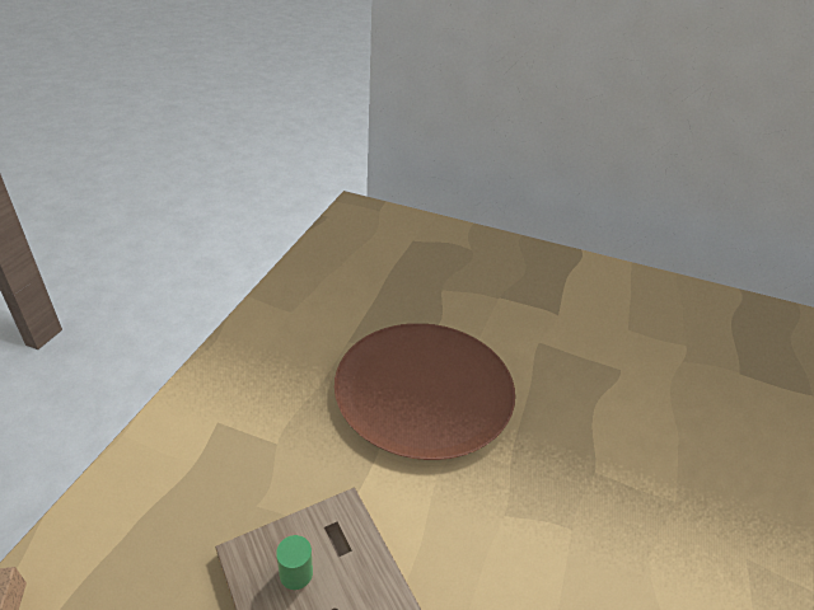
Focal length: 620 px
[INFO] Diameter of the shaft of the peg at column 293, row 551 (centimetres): 2
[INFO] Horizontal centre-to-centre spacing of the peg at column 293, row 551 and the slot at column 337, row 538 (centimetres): 3
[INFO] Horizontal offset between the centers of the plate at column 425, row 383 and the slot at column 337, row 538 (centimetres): 14
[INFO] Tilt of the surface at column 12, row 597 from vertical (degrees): 1
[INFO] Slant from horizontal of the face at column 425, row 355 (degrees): 0
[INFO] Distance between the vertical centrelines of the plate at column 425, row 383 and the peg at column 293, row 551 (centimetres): 16
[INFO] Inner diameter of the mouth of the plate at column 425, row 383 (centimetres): 13
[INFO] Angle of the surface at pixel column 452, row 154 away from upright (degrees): 0
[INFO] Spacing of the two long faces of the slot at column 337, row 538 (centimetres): 1
